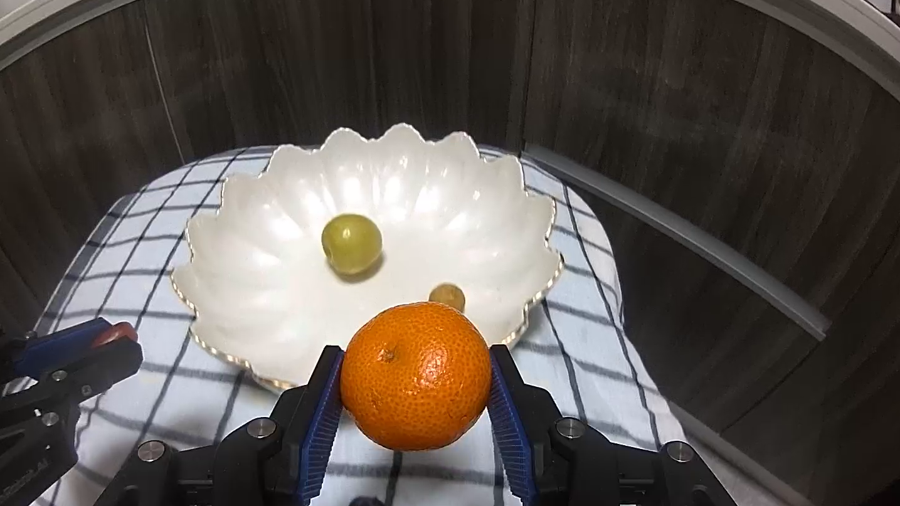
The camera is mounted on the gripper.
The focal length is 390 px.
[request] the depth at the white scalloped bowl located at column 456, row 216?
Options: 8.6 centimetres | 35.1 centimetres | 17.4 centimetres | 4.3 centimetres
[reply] 35.1 centimetres
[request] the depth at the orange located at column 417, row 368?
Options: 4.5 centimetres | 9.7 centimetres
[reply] 9.7 centimetres
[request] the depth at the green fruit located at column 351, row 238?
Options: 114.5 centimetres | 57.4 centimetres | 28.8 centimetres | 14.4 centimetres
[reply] 28.8 centimetres
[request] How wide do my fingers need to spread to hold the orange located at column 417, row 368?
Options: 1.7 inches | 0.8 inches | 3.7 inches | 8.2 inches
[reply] 1.7 inches
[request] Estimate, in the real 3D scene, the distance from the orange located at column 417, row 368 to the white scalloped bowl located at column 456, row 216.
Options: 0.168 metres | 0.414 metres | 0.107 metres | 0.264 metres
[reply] 0.264 metres
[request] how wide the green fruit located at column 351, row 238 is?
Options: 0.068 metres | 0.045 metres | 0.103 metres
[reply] 0.045 metres
